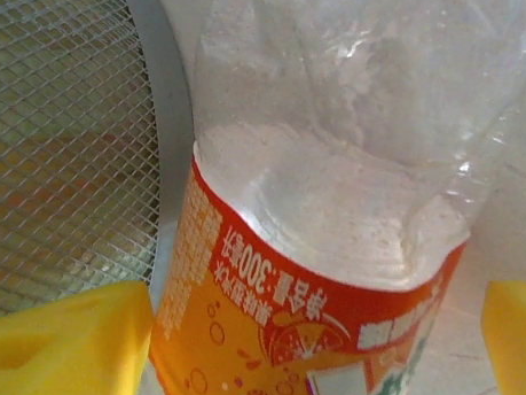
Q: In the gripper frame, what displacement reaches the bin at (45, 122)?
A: 5.5 cm to the left, then 3.5 cm up, then 1.4 cm forward
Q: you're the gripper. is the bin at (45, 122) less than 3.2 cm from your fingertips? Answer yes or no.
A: no
